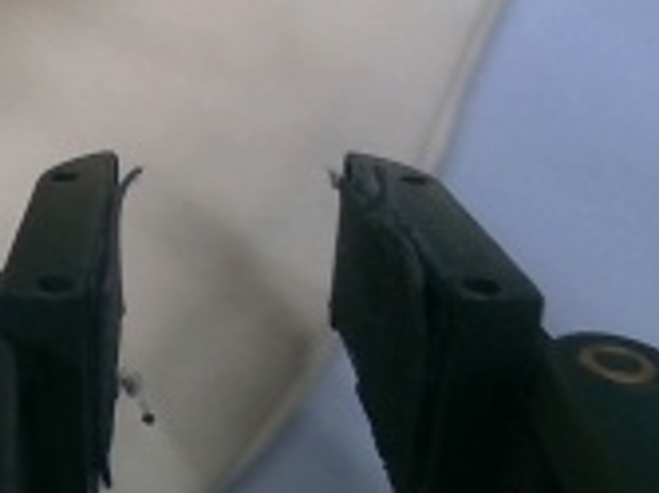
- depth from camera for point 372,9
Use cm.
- 18.5 cm
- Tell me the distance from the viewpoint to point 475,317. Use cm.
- 8.0 cm
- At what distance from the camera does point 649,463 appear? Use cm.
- 6.8 cm
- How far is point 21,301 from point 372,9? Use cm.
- 12.9 cm
